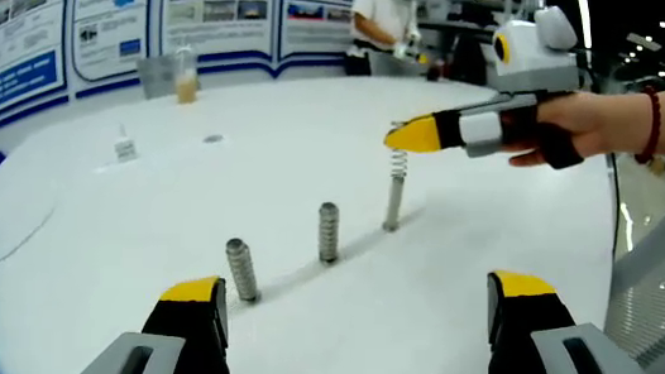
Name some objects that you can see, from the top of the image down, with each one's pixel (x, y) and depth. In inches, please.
white storage bin: [435, 10]; 92.6 in
gray mesh chair: [381, 63]; 58.8 in
gray mesh chair: [157, 75]; 48.2 in
metal spring: [329, 211]; 7.6 in
metal spring: [238, 254]; 5.8 in

